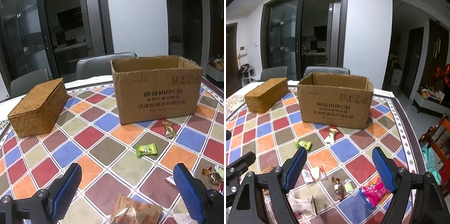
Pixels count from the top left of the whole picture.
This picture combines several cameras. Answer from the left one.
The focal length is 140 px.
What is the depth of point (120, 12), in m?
1.027
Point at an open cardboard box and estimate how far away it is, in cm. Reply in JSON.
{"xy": [157, 91], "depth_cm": 33.0}
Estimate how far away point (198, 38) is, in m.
2.188
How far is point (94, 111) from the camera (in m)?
0.459
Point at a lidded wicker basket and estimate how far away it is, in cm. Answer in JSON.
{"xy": [39, 107], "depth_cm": 34.2}
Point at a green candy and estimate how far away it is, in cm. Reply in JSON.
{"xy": [146, 149], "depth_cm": 29.9}
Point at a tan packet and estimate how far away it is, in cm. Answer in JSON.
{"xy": [137, 215], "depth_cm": 17.2}
